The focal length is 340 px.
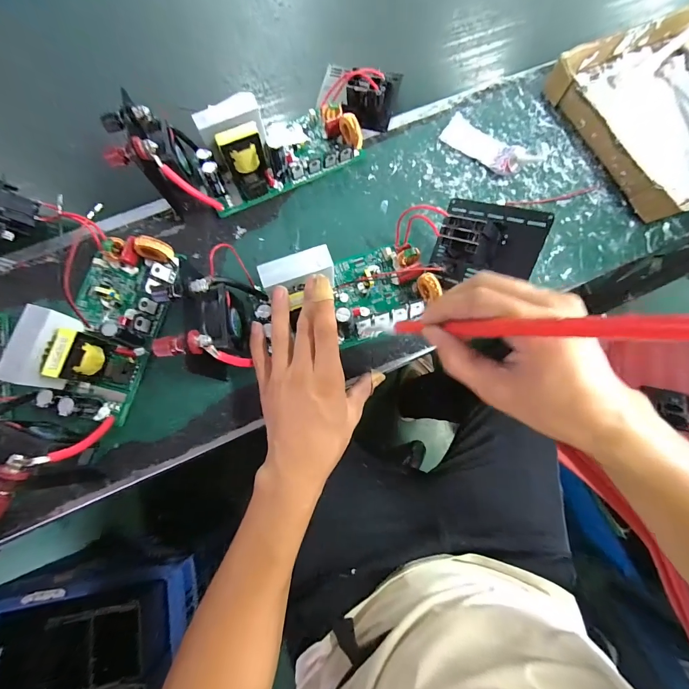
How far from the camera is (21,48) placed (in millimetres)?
773

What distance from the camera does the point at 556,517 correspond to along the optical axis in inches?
18.42

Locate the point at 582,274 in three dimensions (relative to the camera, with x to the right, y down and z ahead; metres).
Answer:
(0.269, -0.080, 0.384)

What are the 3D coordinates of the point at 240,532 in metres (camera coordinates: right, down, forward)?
(-0.087, 0.157, 0.283)

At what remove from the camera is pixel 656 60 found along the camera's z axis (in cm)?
45.5

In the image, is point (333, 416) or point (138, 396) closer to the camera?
point (333, 416)

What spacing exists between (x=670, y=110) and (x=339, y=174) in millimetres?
458

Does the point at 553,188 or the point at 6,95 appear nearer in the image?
the point at 553,188

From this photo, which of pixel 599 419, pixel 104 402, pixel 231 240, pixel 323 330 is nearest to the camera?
pixel 599 419

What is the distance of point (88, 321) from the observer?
0.349 meters

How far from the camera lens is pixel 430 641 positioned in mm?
306

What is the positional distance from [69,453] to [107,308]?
150 millimetres

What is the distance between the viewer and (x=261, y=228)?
391 millimetres

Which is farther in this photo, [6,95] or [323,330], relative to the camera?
[6,95]

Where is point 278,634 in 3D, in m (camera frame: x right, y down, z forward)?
(-0.055, 0.239, 0.280)

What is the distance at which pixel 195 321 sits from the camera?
0.292 meters

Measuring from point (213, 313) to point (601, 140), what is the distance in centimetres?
48.9

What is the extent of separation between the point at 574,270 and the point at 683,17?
0.432 m

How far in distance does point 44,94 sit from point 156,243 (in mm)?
1004

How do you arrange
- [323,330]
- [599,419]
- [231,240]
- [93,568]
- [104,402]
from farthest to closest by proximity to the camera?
[93,568], [231,240], [104,402], [323,330], [599,419]

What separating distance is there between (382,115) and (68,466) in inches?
19.82

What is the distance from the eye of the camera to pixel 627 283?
0.578 metres

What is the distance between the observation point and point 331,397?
11.04 inches
